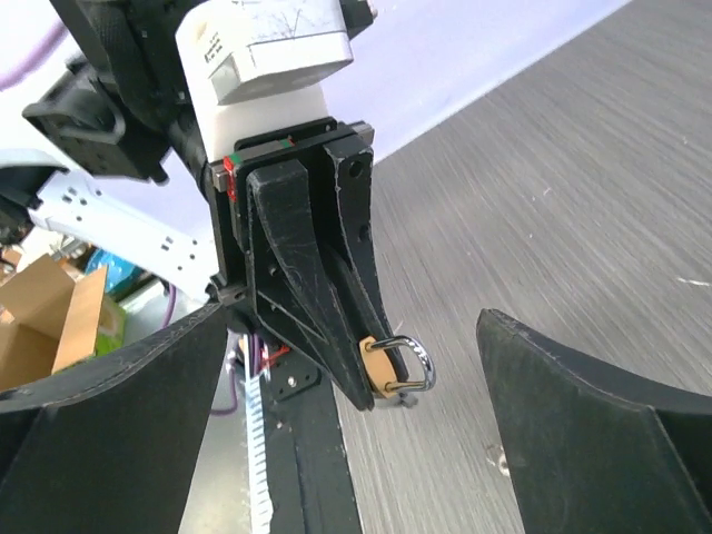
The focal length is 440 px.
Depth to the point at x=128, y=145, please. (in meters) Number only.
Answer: 0.249
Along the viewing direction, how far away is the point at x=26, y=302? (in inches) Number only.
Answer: 31.4
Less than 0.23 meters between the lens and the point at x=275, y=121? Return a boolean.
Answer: true
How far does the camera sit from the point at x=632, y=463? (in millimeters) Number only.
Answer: 66
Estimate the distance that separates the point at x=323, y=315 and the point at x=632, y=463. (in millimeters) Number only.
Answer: 144
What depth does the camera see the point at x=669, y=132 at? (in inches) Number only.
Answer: 18.9
